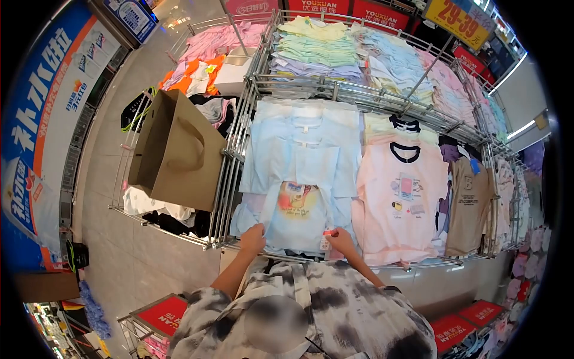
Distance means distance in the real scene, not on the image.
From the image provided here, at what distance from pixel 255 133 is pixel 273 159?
148 millimetres

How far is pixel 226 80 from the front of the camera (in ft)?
2.59

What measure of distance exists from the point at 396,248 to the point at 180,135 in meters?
0.83

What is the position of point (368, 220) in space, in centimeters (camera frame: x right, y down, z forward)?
(36.6, 14.8, 65.3)

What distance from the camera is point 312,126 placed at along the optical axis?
0.77 meters

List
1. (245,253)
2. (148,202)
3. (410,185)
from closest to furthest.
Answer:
1. (245,253)
2. (410,185)
3. (148,202)

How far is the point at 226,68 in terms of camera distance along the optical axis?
798 millimetres

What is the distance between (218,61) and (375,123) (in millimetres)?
973

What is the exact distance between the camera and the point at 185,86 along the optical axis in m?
0.87

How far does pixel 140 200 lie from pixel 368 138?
45.55 inches

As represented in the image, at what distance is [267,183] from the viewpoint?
76.1cm

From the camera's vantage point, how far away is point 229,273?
0.50m

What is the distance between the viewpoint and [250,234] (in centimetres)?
59.3

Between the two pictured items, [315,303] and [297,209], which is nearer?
[315,303]

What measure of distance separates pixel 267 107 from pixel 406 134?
0.70m

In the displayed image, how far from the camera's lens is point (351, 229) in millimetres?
688

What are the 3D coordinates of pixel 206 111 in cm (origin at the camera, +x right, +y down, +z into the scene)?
(-35.4, -36.3, 83.1)

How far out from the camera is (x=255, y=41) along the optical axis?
2.990ft

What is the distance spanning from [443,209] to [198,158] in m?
1.12

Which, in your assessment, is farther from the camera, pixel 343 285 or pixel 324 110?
pixel 324 110

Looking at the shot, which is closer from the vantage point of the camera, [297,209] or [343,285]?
[343,285]

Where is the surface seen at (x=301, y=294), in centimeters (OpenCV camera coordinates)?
(5.3, 24.1, 34.3)

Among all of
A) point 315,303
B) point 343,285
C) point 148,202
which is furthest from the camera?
point 148,202
